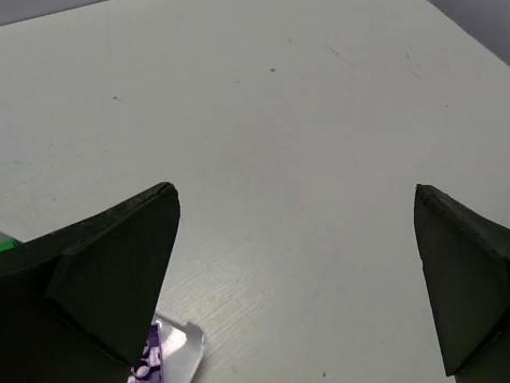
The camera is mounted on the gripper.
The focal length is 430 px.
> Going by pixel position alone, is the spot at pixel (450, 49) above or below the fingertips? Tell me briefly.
The spot at pixel (450, 49) appears above the fingertips in the camera image.
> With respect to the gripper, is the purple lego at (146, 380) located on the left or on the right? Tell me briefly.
The lateral correction needed for the purple lego at (146, 380) is to the left.
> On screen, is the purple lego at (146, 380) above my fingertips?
No.
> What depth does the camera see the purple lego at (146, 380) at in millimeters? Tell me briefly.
Along the camera's viewing axis, the purple lego at (146, 380) is 329mm out.
